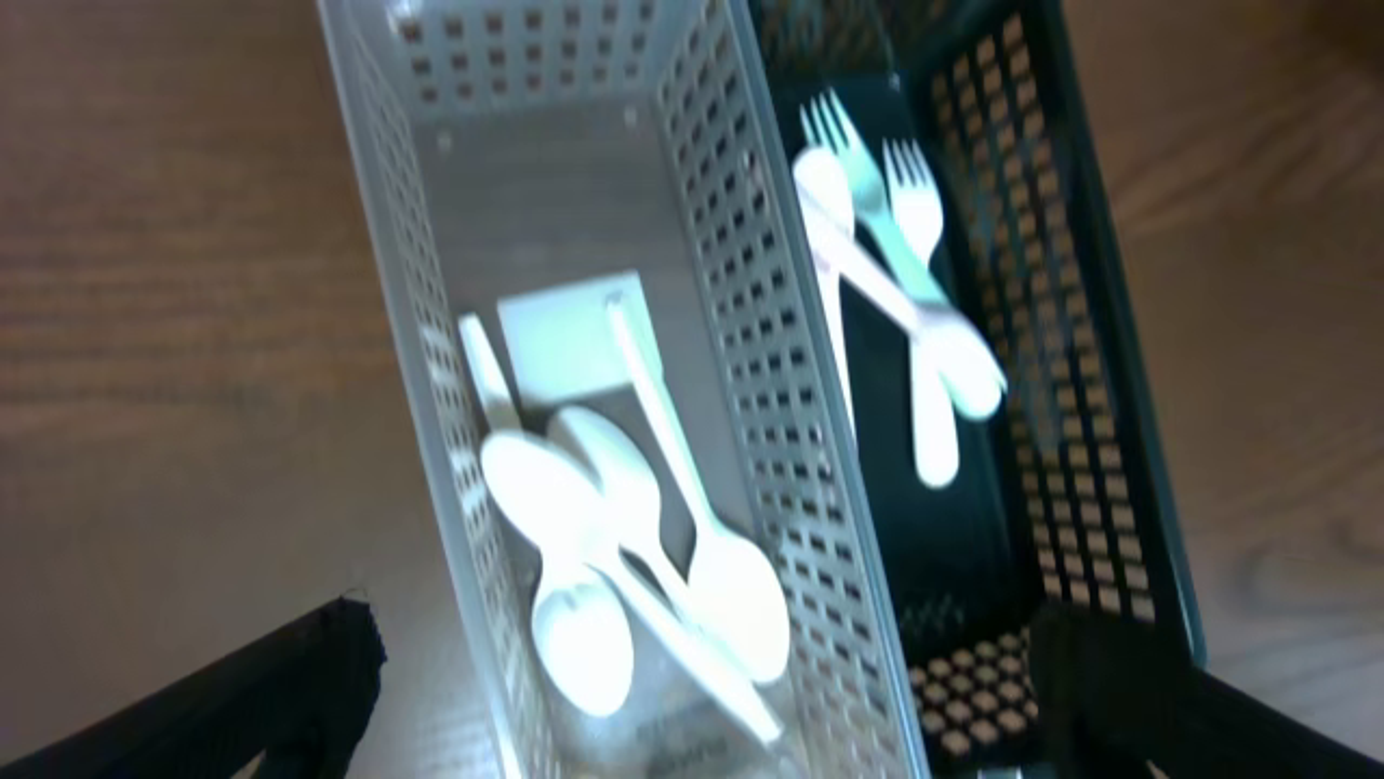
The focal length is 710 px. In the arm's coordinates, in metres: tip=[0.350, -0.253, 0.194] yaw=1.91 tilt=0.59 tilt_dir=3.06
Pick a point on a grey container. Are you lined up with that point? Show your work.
Grey container: pixel (565, 133)
Spot straight below the gripper: (565, 511)
Gap right in the image ≈ -0.004 m
Gap up in the image ≈ 0.158 m
Image right, in the arm's axes = (cos(yaw), sin(yaw)) = (cos(1.91), sin(1.91)) = (-0.333, 0.943)
Image up, in the arm's axes = (-sin(yaw), cos(yaw)) = (-0.943, -0.333)
Move = gap right × image right + gap up × image up = -0.004 × (-0.333, 0.943) + 0.158 × (-0.943, -0.333) = (-0.148, -0.056) m
New position = tip + move = (0.350, -0.253) + (-0.148, -0.056) = (0.202, -0.309) m
Length of the move = √((-0.148)² + (-0.056)²) = 0.158 m
Lined up (within 0.02 m)? 0.158 ≥ 0.02, so no
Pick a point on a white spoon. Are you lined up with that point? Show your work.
White spoon: pixel (541, 485)
Spot straight below the gripper: (565, 511)
Gap right in the image ≈ -0.010 m
Gap up in the image ≈ 0.011 m
Image right, in the arm's axes = (cos(yaw), sin(yaw)) = (cos(1.91), sin(1.91)) = (-0.333, 0.943)
Image up, in the arm's axes = (-sin(yaw), cos(yaw)) = (-0.943, -0.333)
Move = gap right × image right + gap up × image up = -0.010 × (-0.333, 0.943) + 0.011 × (-0.943, -0.333) = (-0.007, -0.013) m
New position = tip + move = (0.350, -0.253) + (-0.007, -0.013) = (0.343, -0.266) m
Length of the move = √((-0.007)² + (-0.013)²) = 0.015 m
Lined up (within 0.02 m)? 0.015 < 0.02, so yes
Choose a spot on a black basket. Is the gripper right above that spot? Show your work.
Black basket: pixel (1049, 529)
Spot straight below the gripper: (565, 511)
Gap right in the image ≈ 0.211 m
Gap up in the image ≈ -0.007 m
Image right, in the arm's axes = (cos(yaw), sin(yaw)) = (cos(1.91), sin(1.91)) = (-0.333, 0.943)
Image up, in the arm's axes = (-sin(yaw), cos(yaw)) = (-0.943, -0.333)
Move = gap right × image right + gap up × image up = 0.211 × (-0.333, 0.943) + (-0.007) × (-0.943, -0.333) = (-0.064, 0.201) m
New position = tip + move = (0.350, -0.253) + (-0.064, 0.201) = (0.286, -0.052) m
Length of the move = √((-0.064)² + 0.201²) = 0.211 m
Lined up (within 0.02 m)? 0.211 ≥ 0.02, so no
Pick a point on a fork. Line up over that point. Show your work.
Fork: pixel (829, 128)
Spot straight below the gripper: (565, 511)
Gap right in the image ≈ 0.108 m
Gap up in the image ≈ 0.165 m
Image right, in the arm's axes = (cos(yaw), sin(yaw)) = (cos(1.91), sin(1.91)) = (-0.333, 0.943)
Image up, in the arm's axes = (-sin(yaw), cos(yaw)) = (-0.943, -0.333)
Move = gap right × image right + gap up × image up = 0.108 × (-0.333, 0.943) + 0.165 × (-0.943, -0.333) = (-0.192, 0.047) m
New position = tip + move = (0.350, -0.253) + (-0.192, 0.047) = (0.158, -0.206) m
Length of the move = √((-0.192)² + 0.047²) = 0.198 m
Lined up before the move (within 0.02 m)? 0.198 ≥ 0.02, so no
